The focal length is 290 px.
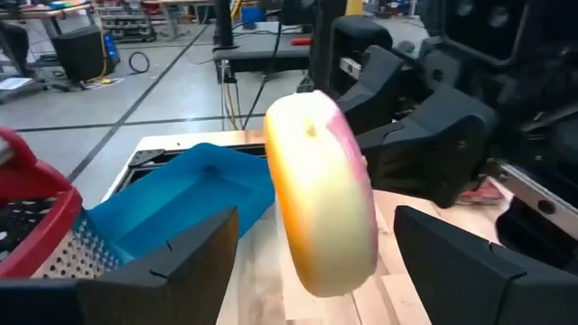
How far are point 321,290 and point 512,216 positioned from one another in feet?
0.351

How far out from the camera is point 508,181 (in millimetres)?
131

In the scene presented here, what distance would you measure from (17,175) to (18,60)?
439.1 cm

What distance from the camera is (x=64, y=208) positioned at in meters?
0.209

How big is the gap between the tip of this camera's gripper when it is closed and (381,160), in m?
0.044

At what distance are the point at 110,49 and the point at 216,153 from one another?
429.7cm

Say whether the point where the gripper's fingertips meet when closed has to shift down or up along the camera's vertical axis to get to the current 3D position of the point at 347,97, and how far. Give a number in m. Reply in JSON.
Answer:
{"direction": "up", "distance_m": 0.055}

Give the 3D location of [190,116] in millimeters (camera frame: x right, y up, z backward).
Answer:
(-979, 476, -2819)

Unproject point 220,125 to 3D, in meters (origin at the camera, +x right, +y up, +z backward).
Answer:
(-0.637, 0.363, -2.638)

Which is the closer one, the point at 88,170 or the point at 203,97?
the point at 88,170

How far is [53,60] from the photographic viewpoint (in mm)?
3591

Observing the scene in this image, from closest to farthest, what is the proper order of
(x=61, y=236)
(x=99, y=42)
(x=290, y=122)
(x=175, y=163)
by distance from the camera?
(x=290, y=122), (x=61, y=236), (x=175, y=163), (x=99, y=42)

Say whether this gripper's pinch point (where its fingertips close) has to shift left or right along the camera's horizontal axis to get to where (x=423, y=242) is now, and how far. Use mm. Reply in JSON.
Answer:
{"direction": "right", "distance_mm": 29}

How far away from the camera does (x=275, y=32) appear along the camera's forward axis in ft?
3.595

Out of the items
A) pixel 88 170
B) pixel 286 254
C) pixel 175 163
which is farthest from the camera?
pixel 88 170

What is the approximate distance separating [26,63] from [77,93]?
2.362 feet

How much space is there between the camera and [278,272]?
39.7cm

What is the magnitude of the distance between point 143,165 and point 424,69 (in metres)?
0.569

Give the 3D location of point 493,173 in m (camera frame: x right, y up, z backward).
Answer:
(0.095, -0.004, -0.136)

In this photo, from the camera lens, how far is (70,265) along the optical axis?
0.209 meters

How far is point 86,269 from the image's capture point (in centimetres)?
22.3

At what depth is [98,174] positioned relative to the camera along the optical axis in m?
2.041

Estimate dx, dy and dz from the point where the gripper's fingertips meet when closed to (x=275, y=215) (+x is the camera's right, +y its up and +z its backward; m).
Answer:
(-0.036, -0.065, -0.381)

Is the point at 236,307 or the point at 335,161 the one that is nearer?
the point at 335,161

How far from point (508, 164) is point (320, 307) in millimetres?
289

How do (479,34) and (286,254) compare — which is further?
(286,254)

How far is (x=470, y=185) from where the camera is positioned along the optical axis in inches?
5.60
